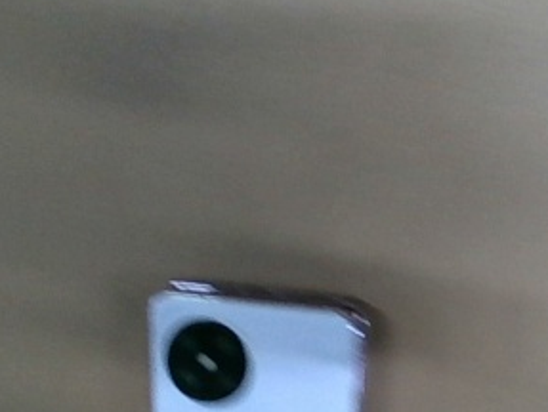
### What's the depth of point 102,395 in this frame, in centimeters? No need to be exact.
~29 centimeters.

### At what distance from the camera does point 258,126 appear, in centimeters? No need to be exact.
~25 centimeters.

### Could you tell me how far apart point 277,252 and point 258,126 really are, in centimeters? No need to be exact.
~4 centimeters.

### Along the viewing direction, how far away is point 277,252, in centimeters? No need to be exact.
~26 centimeters.

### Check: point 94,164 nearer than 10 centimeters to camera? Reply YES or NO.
NO.

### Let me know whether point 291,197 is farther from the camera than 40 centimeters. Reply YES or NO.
NO.

